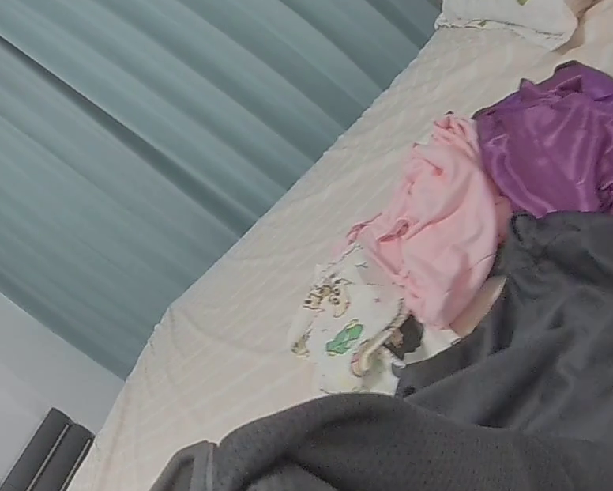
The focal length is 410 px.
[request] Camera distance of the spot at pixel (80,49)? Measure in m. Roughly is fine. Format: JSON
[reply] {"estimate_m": 1.5}
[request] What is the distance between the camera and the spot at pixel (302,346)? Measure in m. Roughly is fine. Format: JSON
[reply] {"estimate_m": 0.6}
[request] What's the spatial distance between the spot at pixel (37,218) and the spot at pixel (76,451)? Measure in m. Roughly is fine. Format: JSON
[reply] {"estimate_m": 1.6}
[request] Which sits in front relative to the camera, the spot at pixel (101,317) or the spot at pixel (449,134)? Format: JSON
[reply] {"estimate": "spot at pixel (449,134)"}
